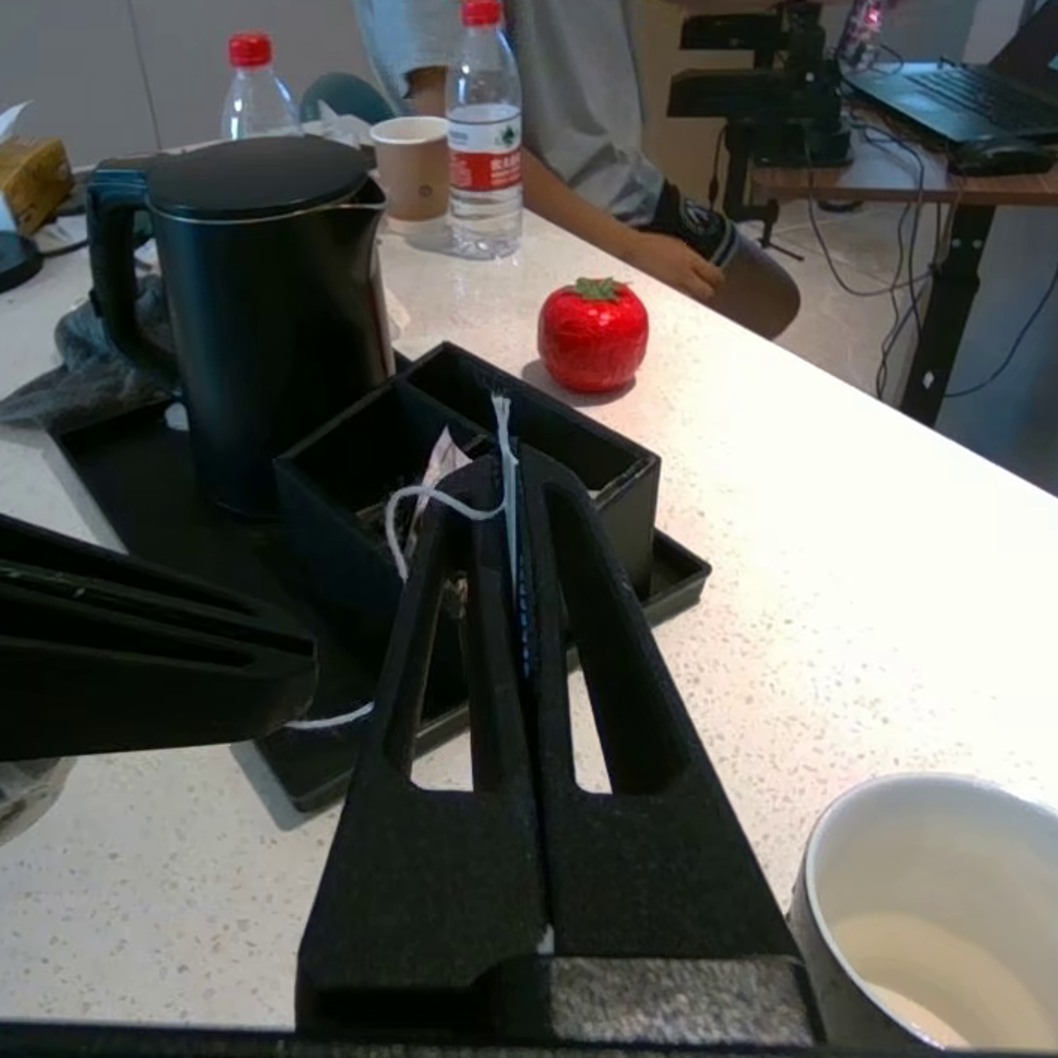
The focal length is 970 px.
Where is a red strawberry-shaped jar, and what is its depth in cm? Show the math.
Pixel: (592, 334)
Edges: (594, 279), (594, 396)
Size in pixels = 396 - 279 = 117 px
Real size ~ 7.9 cm
Distance = focal length * real size / size in pixels = 970 * 7.9 / 117 = 65.5 cm
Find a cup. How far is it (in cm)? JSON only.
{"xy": [985, 910], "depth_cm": 29.7}
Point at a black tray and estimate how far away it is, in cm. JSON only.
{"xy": [138, 490], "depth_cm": 60.5}
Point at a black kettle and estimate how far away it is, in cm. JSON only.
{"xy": [265, 309], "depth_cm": 49.3}
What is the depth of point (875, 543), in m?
0.530
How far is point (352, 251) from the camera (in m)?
0.491
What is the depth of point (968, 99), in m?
1.267
